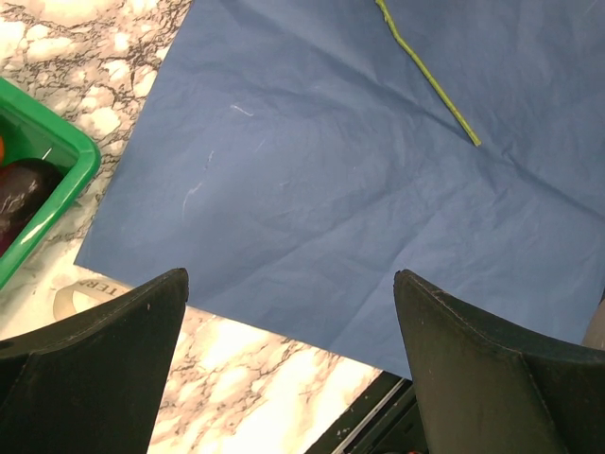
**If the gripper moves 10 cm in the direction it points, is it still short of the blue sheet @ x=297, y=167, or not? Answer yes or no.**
Yes.

